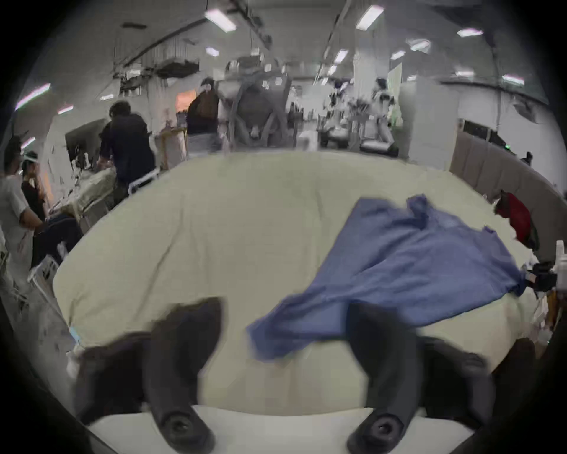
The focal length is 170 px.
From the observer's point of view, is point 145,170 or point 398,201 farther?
point 145,170

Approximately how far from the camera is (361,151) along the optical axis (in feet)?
8.501

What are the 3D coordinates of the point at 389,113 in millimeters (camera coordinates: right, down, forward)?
(1788, -1928, 2040)

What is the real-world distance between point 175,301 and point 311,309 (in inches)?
8.30

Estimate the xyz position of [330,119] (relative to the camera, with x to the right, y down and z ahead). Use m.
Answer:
(1.006, -2.332, 3.071)

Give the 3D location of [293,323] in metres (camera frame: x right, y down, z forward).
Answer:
(0.012, 0.126, 0.197)

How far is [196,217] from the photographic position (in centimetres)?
41.4

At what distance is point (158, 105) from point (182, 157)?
5576 millimetres

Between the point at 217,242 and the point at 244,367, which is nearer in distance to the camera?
the point at 244,367

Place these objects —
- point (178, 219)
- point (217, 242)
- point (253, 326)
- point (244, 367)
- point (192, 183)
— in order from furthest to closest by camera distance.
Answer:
point (192, 183), point (178, 219), point (217, 242), point (253, 326), point (244, 367)

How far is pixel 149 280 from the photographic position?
24.4 cm

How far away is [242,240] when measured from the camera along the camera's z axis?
1.106ft

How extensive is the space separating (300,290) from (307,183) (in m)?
0.415

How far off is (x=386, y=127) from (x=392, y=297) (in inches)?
126.17

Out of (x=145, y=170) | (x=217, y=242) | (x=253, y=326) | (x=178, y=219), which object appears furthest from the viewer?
(x=145, y=170)

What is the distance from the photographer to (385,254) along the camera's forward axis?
11.03 inches

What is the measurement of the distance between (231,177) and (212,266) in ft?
1.518

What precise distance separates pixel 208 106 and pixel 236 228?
1345 millimetres

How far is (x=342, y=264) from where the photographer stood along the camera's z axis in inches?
10.64

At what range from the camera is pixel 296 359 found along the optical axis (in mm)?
164

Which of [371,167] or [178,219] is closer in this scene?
[178,219]

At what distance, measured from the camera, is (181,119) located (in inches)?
71.74

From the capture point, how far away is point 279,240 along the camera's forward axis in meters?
0.335
